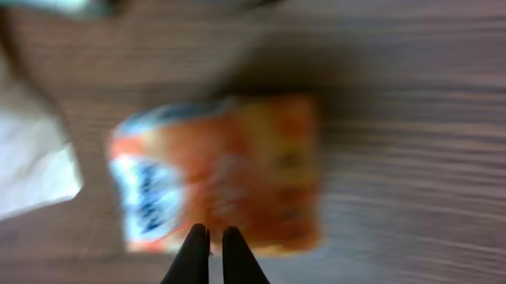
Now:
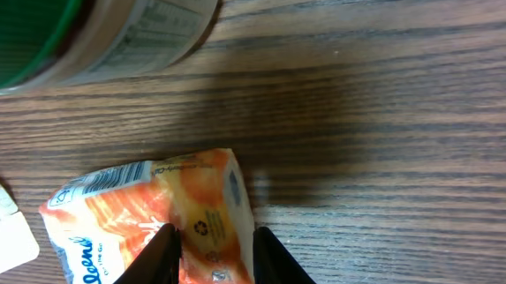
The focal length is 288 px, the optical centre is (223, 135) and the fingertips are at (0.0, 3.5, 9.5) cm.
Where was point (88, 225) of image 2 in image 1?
[157, 155]
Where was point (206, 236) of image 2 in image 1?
[282, 171]
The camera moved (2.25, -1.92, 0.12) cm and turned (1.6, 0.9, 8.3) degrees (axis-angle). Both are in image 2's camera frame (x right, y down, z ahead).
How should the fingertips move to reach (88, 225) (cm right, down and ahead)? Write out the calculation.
Match in image 1: (157, 155)
Lens distortion: small
With the camera's turn undone = (157, 155) rotated by (-1.6, -0.9, -8.3) degrees = (156, 173)
Parallax in x = 156 - 88 = 68 px
Pixels from centre = 156 - 223 = -67 px
Depth = (focal length · move right - pixels from centre · move ahead) / parallax = (288 · 2.25 - (-67) · 0.12) / 68 = (648 - (-8.04)) / 68 = 656.04 / 68 = 9.6 cm
Right of the camera = (x - centre x) · depth / focal length = (88 - 223) · 9.6 / 288 = -4.5 cm
Down from the camera = (y - centre y) · depth / focal length = (225 - 135) · 9.6 / 288 = 3.0 cm
From the fingertips = (right, down, depth) - fingertips = (-4.5, 3.0, 9.6) - (0.0, 3.5, 9.5) = (-4.5, -0.5, 0.1) cm
Would the fingertips close on that exact spot? maybe
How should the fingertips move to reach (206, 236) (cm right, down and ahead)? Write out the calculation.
Match in image 1: (282, 171)
Lens distortion: small
With the camera's turn undone = (282, 171) rotated by (-1.6, -0.9, -8.3) degrees = (283, 170)
Parallax in x = 283 - 206 = 77 px
Pixels from centre = 283 - 223 = 60 px
Depth = (focal length · move right - pixels from centre · move ahead) / parallax = (288 · 2.25 - 60 · 0.12) / 77 = (648 - 7.2) / 77 = 640.8 / 77 = 8.3 cm
Right of the camera = (x - centre x) · depth / focal length = (206 - 223) · 8.3 / 288 = -0.5 cm
Down from the camera = (y - centre y) · depth / focal length = (236 - 135) · 8.3 / 288 = 2.9 cm
From the fingertips = (right, down, depth) - fingertips = (-0.5, 2.9, 8.3) - (0.0, 3.5, 9.5) = (-0.5, -0.6, -1.2) cm
Would the fingertips close on that exact spot? yes
